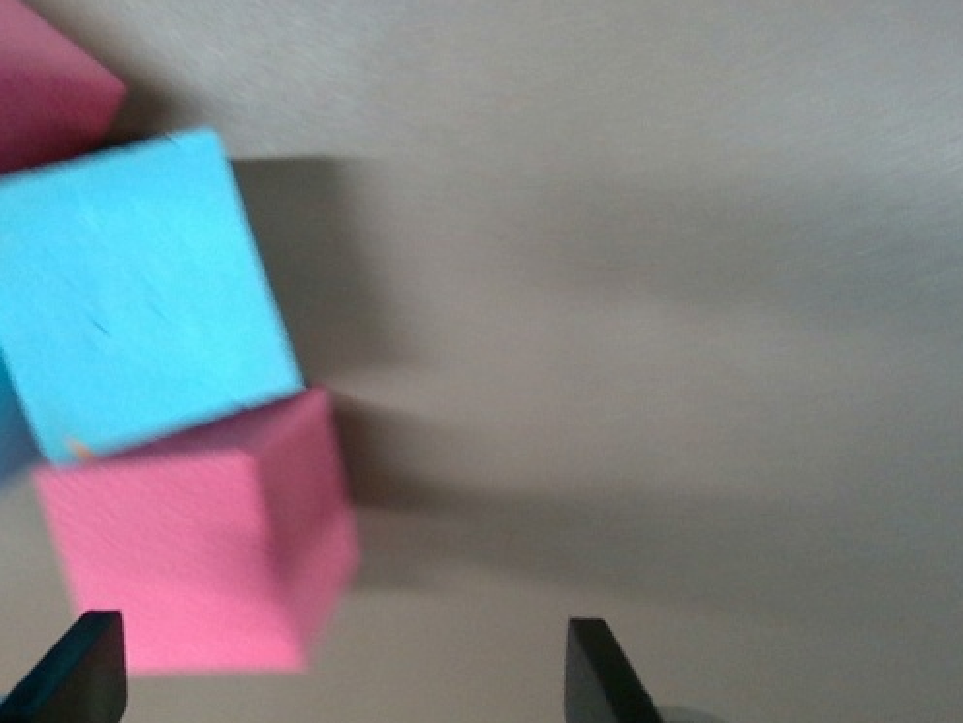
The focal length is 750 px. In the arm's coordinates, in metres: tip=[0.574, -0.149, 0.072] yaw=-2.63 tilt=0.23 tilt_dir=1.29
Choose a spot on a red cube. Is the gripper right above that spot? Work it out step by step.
Red cube: pixel (204, 551)
Going straight down, the gripper lands at: (402, 507)
Error right in the image ≈ -0.040 m
Error up in the image ≈ 0.013 m, after correcting for the viewing angle (in raw pixels, the point is below the landing spot)
Image right, in the arm's axes = (cos(yaw), sin(yaw)) = (cos(-2.63), sin(-2.63)) = (-0.872, -0.490)
Image up, in the arm's axes = (-sin(yaw), cos(yaw)) = (0.490, -0.872)
Move = error right × image right + error up × image up = -0.040 × (-0.872, -0.490) + 0.013 × (0.490, -0.872) = (0.041, 0.008) m
Target = tip + move = (0.574, -0.149) + (0.041, 0.008) = (0.615, -0.141) m
Distance to move = √(0.041² + 0.008²) = 0.042 m
Lined up (within 0.02 m)? 0.042 ≥ 0.02, so no
